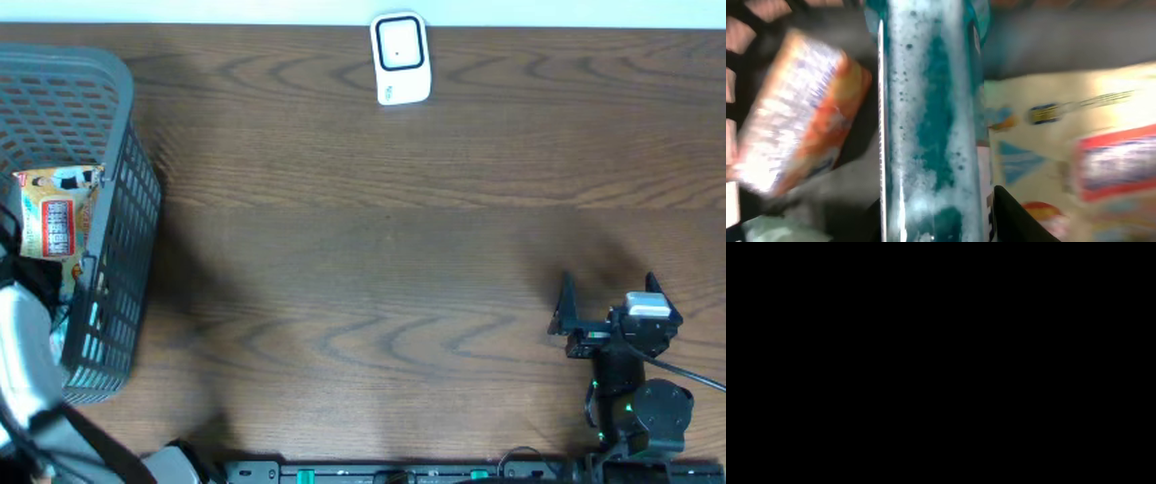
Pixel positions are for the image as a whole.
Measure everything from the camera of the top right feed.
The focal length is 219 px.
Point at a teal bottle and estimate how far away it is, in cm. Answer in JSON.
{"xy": [928, 121], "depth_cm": 6.3}
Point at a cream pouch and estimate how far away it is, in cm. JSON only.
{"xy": [1075, 135], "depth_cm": 13.3}
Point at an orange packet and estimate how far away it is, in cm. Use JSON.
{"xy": [794, 114], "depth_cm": 9.7}
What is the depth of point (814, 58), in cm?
9.8
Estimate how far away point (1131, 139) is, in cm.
13.3
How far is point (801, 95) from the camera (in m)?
0.097
